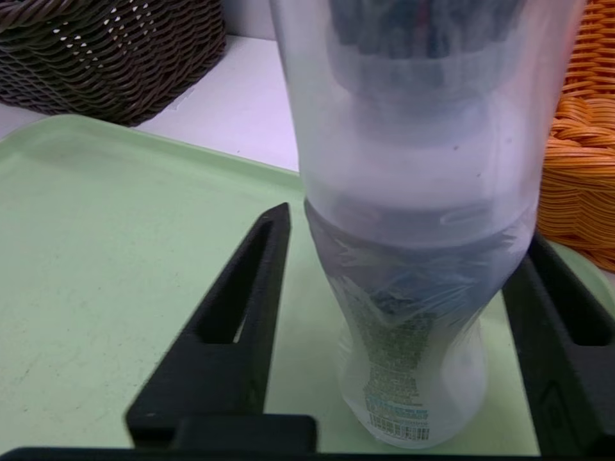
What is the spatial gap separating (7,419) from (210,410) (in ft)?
0.523

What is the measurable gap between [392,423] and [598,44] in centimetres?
24.6

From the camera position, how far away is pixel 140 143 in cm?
29.3

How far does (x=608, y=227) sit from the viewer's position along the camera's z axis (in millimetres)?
145

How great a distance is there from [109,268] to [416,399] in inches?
7.09

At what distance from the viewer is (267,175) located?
0.816 feet

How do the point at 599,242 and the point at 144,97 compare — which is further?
the point at 144,97

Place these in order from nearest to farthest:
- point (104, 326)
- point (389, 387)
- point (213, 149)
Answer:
point (389, 387)
point (104, 326)
point (213, 149)

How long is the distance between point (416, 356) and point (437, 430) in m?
0.052

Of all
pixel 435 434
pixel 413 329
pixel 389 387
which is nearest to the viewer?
pixel 413 329

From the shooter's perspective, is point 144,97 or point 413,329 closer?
point 413,329

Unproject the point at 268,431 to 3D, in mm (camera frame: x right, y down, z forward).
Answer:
(-6, 30, 62)

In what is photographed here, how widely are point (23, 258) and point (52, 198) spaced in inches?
1.91

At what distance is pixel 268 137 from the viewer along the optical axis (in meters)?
0.290

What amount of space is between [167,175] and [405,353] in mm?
222

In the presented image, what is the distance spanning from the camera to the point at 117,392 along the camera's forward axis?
0.179 meters

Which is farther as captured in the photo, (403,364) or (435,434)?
(435,434)

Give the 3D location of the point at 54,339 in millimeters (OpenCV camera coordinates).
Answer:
(-115, 50, 202)

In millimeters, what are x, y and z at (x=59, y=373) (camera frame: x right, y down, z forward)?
(-106, 62, 189)

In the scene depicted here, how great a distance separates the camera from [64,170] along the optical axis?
0.294 metres

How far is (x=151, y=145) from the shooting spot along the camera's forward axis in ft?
0.948

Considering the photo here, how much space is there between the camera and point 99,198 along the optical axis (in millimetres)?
268

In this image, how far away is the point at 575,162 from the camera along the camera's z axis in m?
0.110
